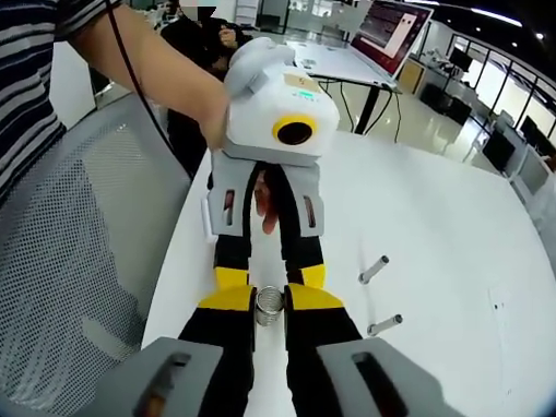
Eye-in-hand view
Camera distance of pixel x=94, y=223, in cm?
18.9 cm

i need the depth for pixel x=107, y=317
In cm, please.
18.4 cm

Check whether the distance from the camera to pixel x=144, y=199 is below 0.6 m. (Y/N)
Y

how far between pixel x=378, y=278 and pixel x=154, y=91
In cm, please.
37.1 cm

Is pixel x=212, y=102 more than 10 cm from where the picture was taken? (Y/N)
Y

